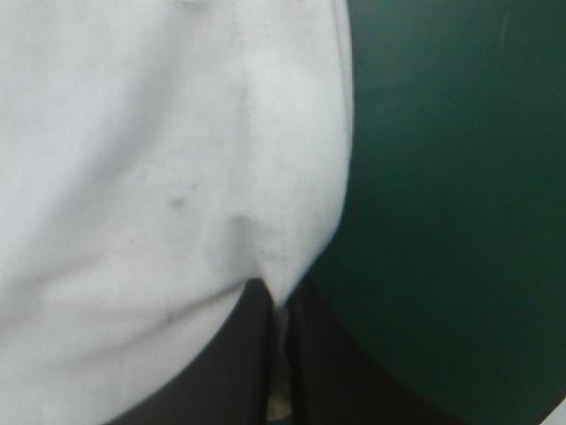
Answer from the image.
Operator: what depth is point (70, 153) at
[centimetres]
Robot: 9.2 cm.
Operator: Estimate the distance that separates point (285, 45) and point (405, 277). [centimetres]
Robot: 6.1 cm.
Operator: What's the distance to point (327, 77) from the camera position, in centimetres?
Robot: 8.9 cm.
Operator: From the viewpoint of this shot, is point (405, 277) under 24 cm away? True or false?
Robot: True.
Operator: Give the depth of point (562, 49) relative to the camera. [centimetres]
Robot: 8.9 cm.
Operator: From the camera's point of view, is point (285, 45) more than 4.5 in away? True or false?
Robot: False.
